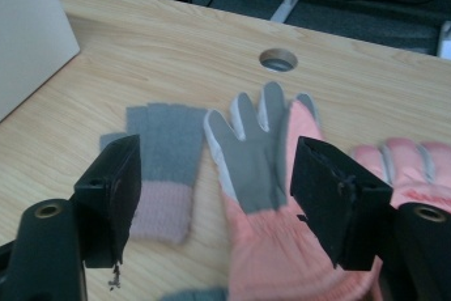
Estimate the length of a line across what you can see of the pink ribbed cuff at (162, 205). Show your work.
Real span ≈ 5.0 cm
Opposite edges: (158, 239), (166, 182)
Span in the image = √((166 - 158)² + (239 - 182)²) = 58 px
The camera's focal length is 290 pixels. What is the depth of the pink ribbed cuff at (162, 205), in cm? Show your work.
Distance = focal length · real span / span in the image = 290 · 5.0 / 58 = 25.0 cm
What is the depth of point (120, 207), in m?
0.076
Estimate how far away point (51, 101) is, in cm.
35.3
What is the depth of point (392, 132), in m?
0.297
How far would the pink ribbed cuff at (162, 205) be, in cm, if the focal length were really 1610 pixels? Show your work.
Distance = focal length · real span / span in the image = 1610 · 5.0 / 58 = 138.8 cm
